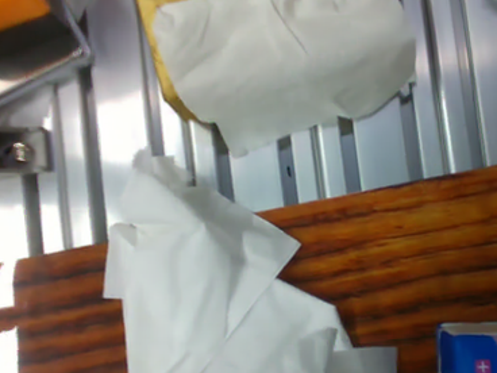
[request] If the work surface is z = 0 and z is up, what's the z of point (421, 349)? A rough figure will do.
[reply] Relative to the work surface, the height of point (421, 349) is 0 inches.
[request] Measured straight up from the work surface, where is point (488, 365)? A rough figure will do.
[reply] Point (488, 365) is 2 inches above the work surface.
